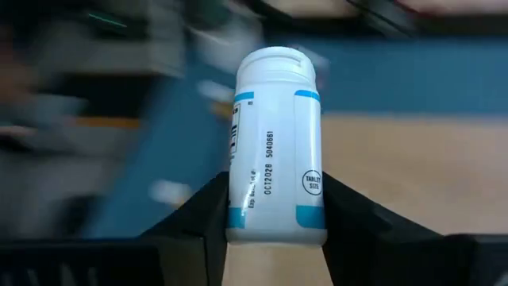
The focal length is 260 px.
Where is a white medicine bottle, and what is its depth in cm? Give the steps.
Pixel: (274, 143)
Edges: (230, 143), (321, 147)
Size in pixels = sqrt((321 - 230)^2 + (147 - 143)^2) = 91 px
Actual size ≈ 3.4 cm
Depth = focal length * actual size / size in pixels = 260 * 3.4 / 91 = 9.7 cm
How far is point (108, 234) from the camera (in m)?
0.371
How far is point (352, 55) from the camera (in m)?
0.492
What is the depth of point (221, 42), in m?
0.468
